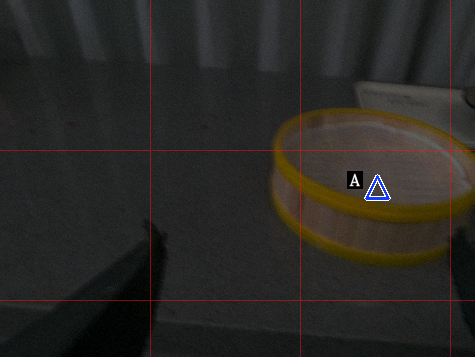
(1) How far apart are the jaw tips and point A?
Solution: approx. 11.2 in
